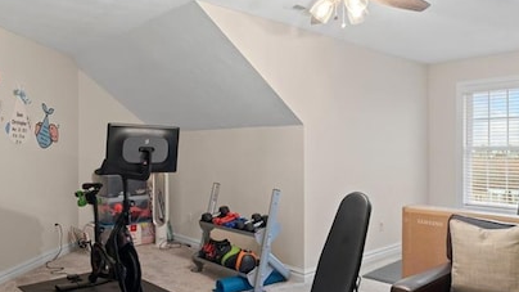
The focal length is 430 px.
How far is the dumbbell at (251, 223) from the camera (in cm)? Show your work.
Opposite edges: (237, 222), (267, 222)
Real size ≈ 28.3 cm
Apparent size = 267 - 237 = 30 px
Distance from the camera = focal length · real size / apparent size = 430 · 28.3 / 30 = 405.6 cm
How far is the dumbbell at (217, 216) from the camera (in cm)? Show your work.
Opposite edges: (200, 220), (230, 210)
Real size ≈ 33.5 cm
Apparent size = √((230 - 200)² + (220 - 210)²) = 32 px
Distance from the camera = focal length · real size / apparent size = 430 · 33.5 / 32 = 450.2 cm
